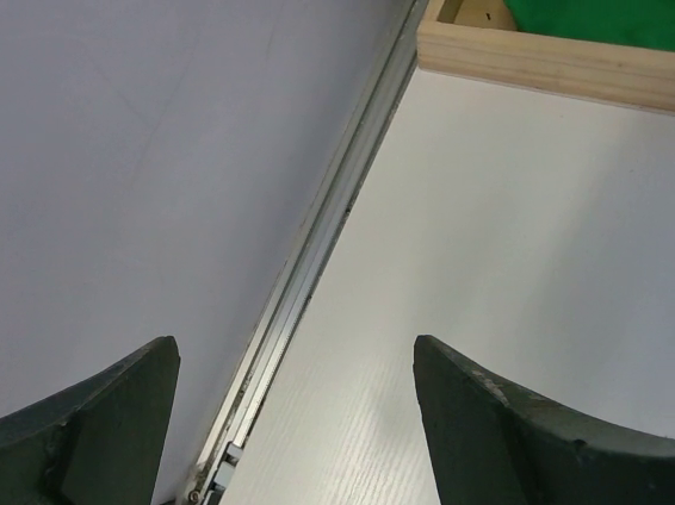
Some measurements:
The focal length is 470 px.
**Question:** If the gripper moves 5.7 inches in the direction it points, is it still short of the wooden tray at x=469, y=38, or not?
A: Yes B: No
**Answer:** A: Yes

**Question:** The wooden tray sits on which side of the fingers, left or right?
A: right B: left
**Answer:** A: right

